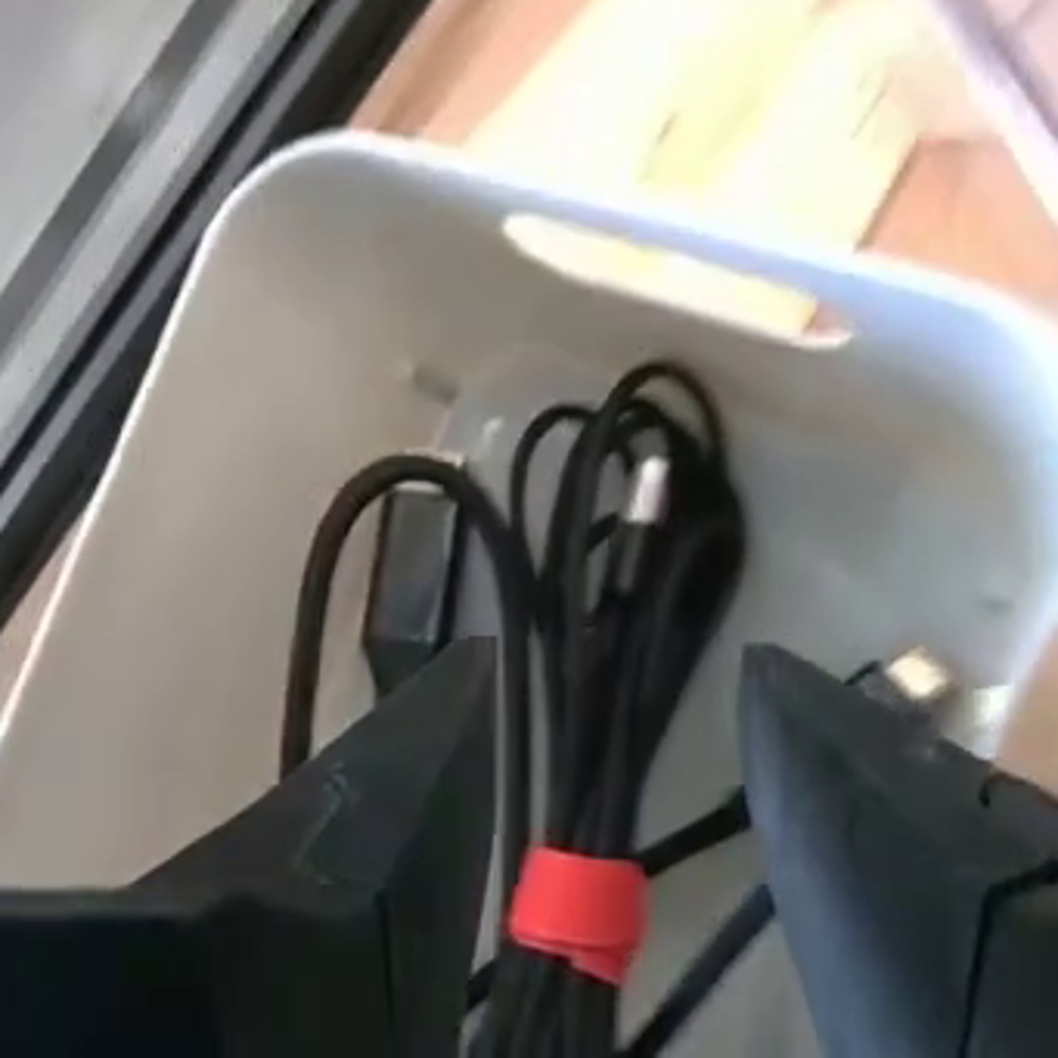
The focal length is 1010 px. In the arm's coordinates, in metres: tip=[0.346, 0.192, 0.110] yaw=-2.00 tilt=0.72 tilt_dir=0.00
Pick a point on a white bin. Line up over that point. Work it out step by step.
White bin: at (929, 426)
Where the gripper would land: (752, 741)
Offset right in the picture ≈ 0.038 m
Offset up in the picture ≈ 0.049 m
Picture right, in the arm's axes = (cos(yaw), sin(yaw)) = (cos(-2.00), sin(-2.00)) = (-0.416, -0.909)
Picture up, in the arm's axes = (-sin(yaw), cos(yaw)) = (0.909, -0.416)
Move = offset right × picture right + offset up × picture up = 0.038 × (-0.416, -0.909) + 0.049 × (0.909, -0.416) = (0.029, -0.055) m
Target = tip + move = (0.346, 0.192) + (0.029, -0.055) = (0.375, 0.137) m
Length of the move = √(0.029² + (-0.055)²) = 0.062 m
Lined up before moving (within 0.02 m)? 0.062 ≥ 0.02, so no
